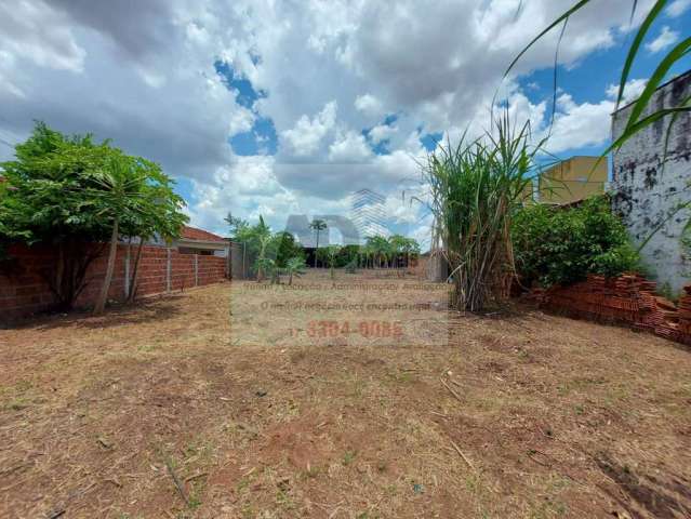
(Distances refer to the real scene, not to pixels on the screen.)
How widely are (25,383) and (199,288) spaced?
7255mm

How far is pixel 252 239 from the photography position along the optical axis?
1248 cm

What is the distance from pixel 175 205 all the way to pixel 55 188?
1.55 metres

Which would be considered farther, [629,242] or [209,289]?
[209,289]

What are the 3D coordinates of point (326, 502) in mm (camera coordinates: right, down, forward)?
(-91, 1136, 1302)

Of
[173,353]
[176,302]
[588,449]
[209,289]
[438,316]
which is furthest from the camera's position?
[209,289]

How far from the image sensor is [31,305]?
4488 millimetres

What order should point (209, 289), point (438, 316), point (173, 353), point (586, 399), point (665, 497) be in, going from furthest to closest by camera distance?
point (209, 289), point (438, 316), point (173, 353), point (586, 399), point (665, 497)

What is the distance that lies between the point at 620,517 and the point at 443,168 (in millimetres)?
3892

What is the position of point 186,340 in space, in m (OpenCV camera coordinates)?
(-1.99, 1.01, 3.48)

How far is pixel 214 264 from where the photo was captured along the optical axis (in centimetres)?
1059

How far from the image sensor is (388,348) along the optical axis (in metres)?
3.16

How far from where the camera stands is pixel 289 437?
172cm

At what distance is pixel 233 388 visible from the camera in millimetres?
2288

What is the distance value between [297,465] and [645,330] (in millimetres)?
4922

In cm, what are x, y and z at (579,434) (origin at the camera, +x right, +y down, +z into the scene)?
(146, 109, 174)

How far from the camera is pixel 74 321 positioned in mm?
4232

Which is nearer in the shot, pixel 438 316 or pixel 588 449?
pixel 588 449

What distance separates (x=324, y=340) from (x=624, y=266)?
4515 mm

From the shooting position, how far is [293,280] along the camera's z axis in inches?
503

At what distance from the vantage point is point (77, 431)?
171cm

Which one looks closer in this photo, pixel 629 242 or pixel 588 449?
pixel 588 449

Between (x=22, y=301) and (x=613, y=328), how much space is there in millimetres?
8905
